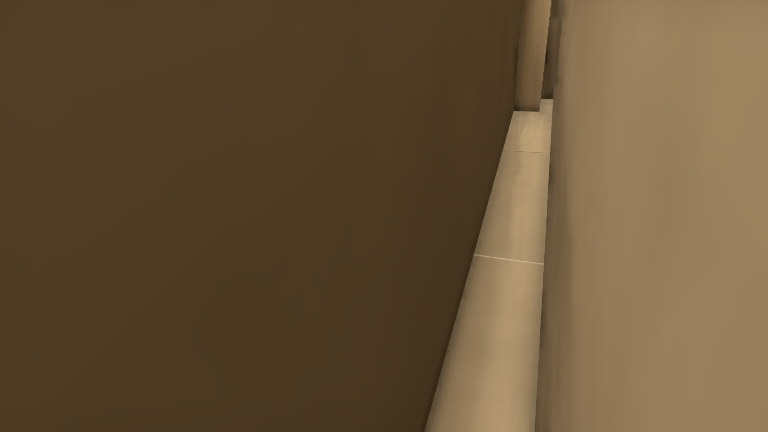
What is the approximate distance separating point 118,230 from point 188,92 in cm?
5.1

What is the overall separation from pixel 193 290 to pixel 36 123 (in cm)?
7.5

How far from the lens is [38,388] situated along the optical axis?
0.359 feet

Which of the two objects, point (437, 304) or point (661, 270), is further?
point (437, 304)

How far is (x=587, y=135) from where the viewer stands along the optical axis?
366 millimetres

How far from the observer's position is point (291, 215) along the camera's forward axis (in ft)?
0.710

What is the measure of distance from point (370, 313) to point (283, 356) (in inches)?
5.12

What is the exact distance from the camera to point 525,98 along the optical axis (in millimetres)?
1757

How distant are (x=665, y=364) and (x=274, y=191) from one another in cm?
15.9

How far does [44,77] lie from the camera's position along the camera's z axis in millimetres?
103

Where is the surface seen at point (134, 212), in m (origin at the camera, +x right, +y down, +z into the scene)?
(-0.075, -0.001, 0.130)

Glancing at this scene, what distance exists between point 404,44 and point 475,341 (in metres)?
0.567

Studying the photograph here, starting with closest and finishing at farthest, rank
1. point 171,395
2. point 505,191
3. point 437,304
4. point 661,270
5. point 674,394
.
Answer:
point 674,394, point 661,270, point 171,395, point 437,304, point 505,191

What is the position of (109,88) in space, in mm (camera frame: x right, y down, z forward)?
(-75, -35, 119)

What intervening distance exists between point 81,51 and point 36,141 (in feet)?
0.085

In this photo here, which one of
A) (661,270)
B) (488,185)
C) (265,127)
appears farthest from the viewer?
(488,185)

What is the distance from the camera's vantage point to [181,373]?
0.156m

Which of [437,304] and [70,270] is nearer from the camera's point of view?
[70,270]

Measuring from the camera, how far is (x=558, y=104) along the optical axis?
1144 mm

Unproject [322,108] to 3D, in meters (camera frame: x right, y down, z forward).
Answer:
(-0.033, -0.058, 0.235)

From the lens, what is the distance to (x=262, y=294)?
0.655ft

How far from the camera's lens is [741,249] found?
0.268 feet
